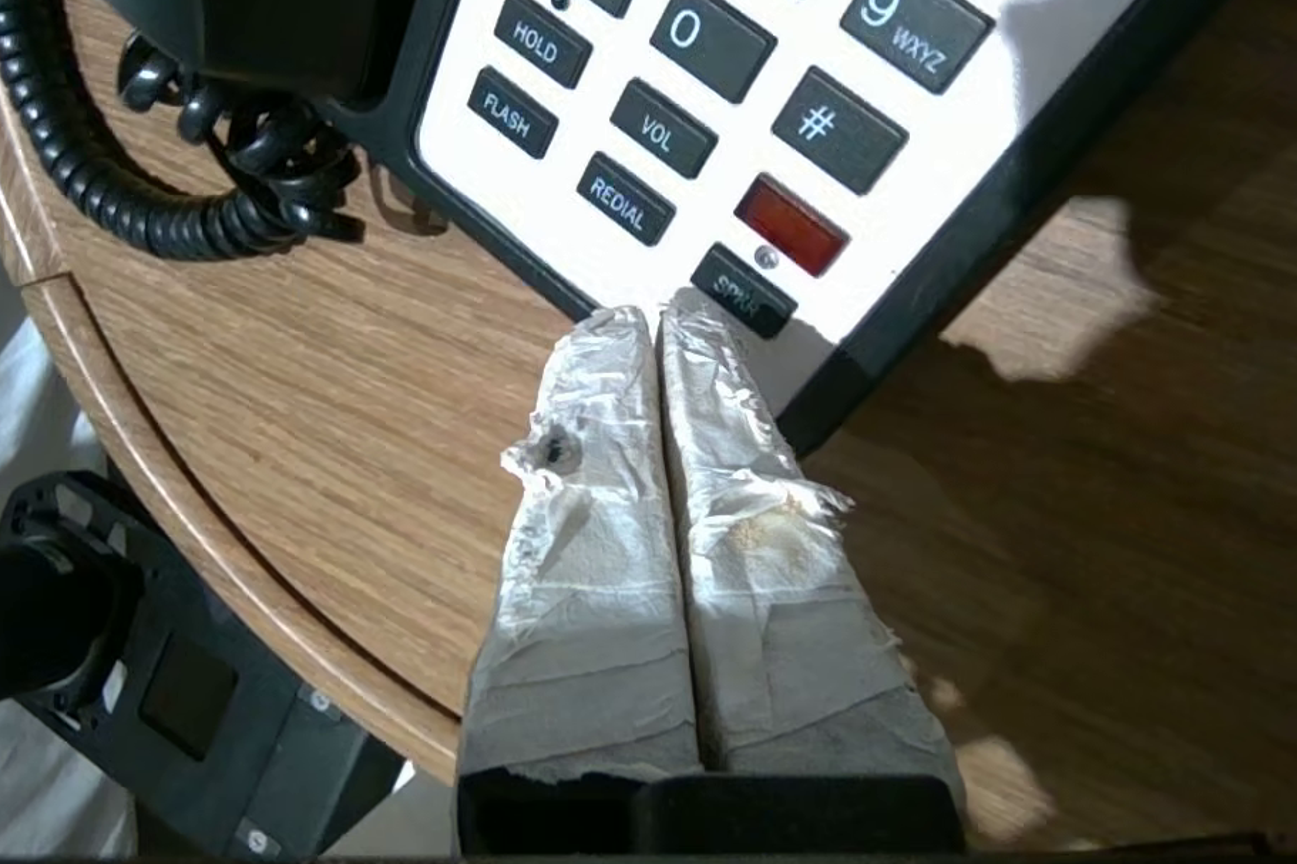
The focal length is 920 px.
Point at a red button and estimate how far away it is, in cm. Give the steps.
Location: (792, 224)
Edge pixels: (748, 191), (835, 260)
Size in pixels = √((835 − 748)² + (260 − 191)²) = 111 px
Real size ≈ 1.4 cm
Distance from the camera = focal length × real size ÷ size in pixels = 920 × 1.4 ÷ 111 = 11.6 cm
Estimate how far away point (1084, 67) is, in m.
0.09
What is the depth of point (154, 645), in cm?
49.9
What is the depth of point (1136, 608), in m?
0.14
